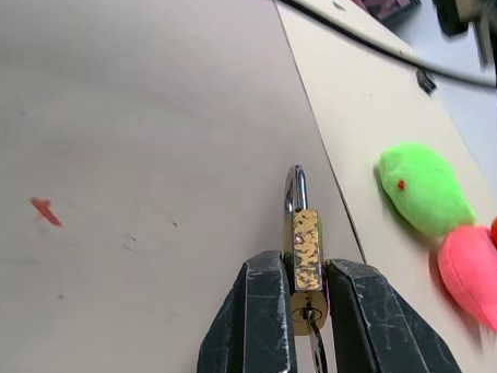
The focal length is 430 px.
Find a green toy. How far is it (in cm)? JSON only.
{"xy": [424, 188], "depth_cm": 36.5}
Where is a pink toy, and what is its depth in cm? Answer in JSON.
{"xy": [481, 271], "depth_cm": 34.6}
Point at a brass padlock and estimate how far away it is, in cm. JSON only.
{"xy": [304, 256], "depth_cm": 9.7}
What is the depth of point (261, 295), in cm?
7.6
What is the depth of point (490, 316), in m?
0.344
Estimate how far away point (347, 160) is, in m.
0.376
